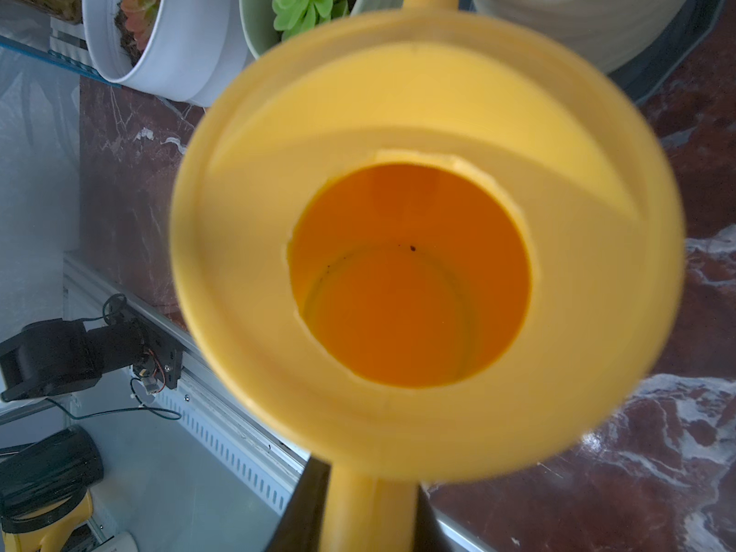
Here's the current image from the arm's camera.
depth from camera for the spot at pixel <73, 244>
24.4 inches
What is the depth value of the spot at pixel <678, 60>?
6.5 inches
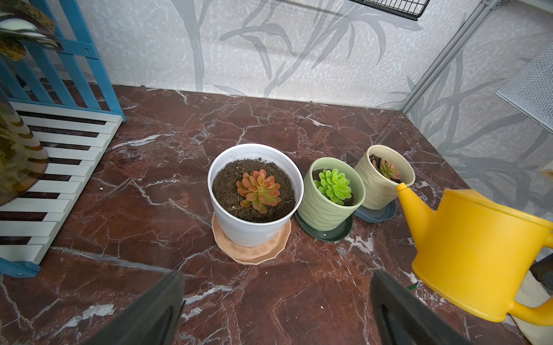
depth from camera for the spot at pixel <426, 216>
11.1 inches
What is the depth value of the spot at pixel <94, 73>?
13.3 inches
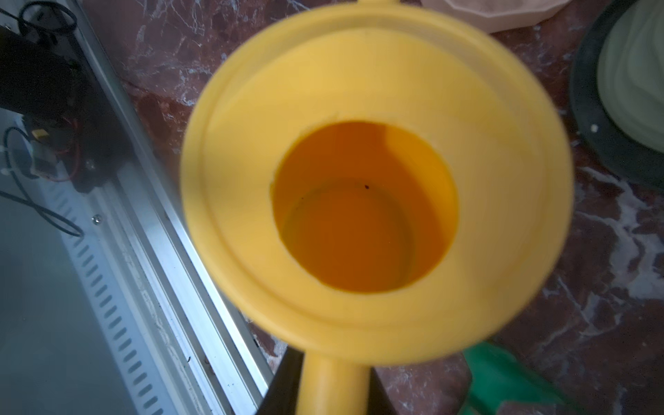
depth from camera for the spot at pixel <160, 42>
9.1 inches
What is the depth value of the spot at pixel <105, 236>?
9.2 inches
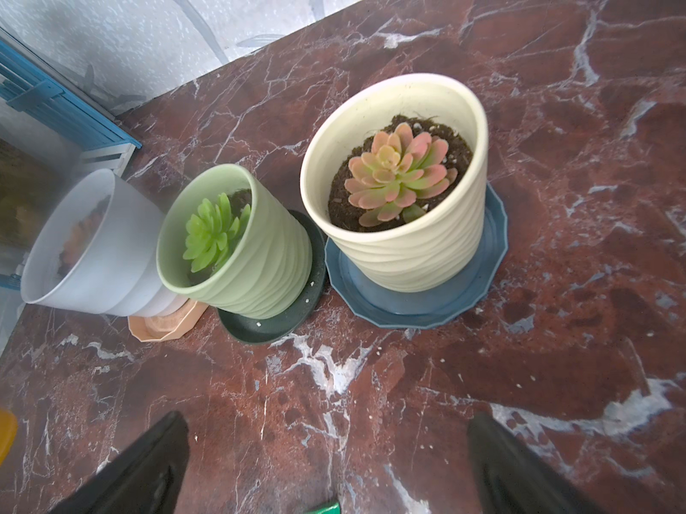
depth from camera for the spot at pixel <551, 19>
10.6 inches
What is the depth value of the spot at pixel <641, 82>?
8.7 inches
